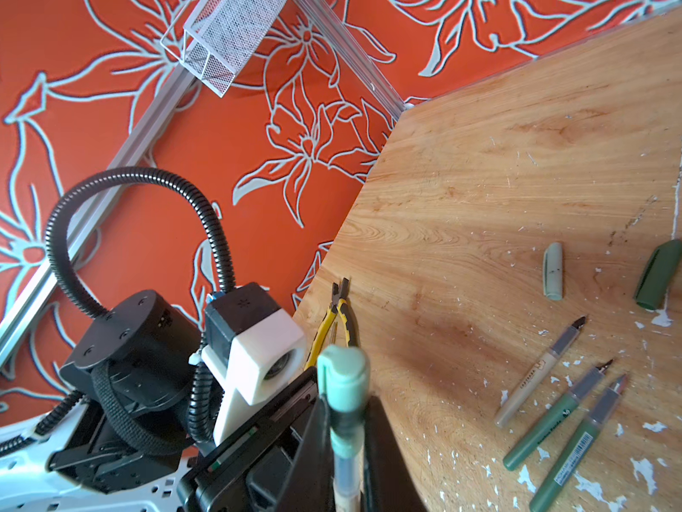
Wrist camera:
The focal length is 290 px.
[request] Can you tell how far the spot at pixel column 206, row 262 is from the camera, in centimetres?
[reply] Close to 62.3 centimetres.
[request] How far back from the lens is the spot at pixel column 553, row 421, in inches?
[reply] 9.4 inches.
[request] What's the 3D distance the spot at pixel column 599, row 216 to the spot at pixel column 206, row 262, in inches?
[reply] Somewhere around 25.6 inches.
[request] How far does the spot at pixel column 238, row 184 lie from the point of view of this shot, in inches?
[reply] Roughly 24.8 inches from the viewpoint.
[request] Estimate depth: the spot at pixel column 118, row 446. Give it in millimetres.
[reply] Estimated at 229 millimetres.
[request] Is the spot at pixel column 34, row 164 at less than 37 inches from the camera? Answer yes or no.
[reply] yes
